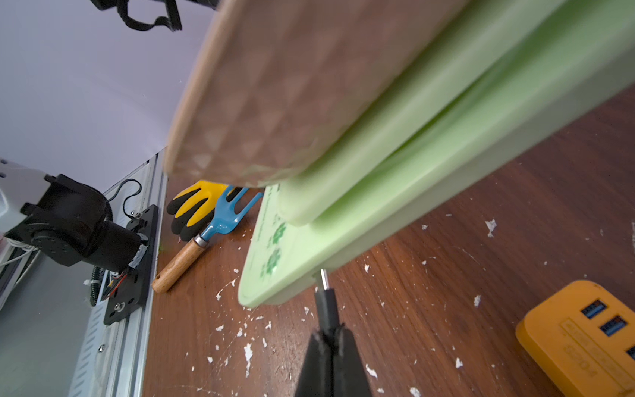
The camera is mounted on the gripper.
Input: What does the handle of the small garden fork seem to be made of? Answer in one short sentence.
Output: The handle seems to be made of wood.
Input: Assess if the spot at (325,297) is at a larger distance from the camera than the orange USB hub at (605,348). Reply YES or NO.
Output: NO
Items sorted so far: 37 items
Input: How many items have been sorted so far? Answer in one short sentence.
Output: So far, 37 items have been sorted.
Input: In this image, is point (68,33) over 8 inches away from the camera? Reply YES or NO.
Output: YES
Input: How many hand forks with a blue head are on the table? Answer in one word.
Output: One
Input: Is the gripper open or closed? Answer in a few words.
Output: It looks closed.
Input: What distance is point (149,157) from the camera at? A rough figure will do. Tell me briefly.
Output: 27 inches from the camera.
